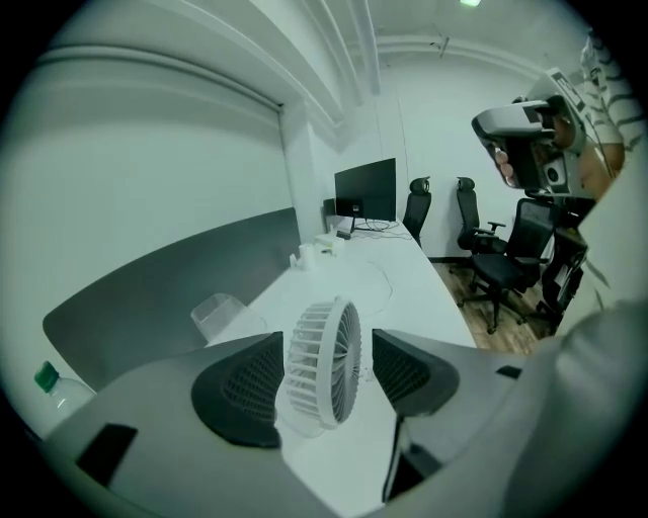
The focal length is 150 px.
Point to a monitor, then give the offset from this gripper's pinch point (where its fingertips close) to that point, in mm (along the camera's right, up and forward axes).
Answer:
(367, 190), offset (259, 494, 838)

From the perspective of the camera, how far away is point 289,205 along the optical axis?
106.5 centimetres

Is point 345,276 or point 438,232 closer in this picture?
point 345,276

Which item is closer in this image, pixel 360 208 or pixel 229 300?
pixel 229 300

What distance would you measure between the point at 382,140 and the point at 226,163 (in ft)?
5.924

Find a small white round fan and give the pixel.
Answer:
(327, 366)

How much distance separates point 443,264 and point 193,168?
2.606 m

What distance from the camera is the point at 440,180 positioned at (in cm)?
153.0

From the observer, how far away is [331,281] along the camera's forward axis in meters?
0.522

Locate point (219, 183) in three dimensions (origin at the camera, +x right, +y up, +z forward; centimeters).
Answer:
(-46.5, 32.0, 54.7)

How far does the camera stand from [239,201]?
0.663 metres

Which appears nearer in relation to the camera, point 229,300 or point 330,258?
point 229,300

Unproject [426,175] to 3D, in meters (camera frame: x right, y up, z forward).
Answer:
(1.235, 1.011, 1.561)

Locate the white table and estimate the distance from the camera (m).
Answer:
(395, 278), 0.490 m

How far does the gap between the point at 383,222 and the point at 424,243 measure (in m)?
1.036

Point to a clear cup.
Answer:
(217,314)

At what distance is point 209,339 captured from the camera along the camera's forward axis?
26.6 cm

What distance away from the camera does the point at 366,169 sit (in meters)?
0.910

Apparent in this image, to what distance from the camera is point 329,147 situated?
138.0 centimetres

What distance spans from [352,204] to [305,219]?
0.372 meters

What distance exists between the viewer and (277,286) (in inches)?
20.65
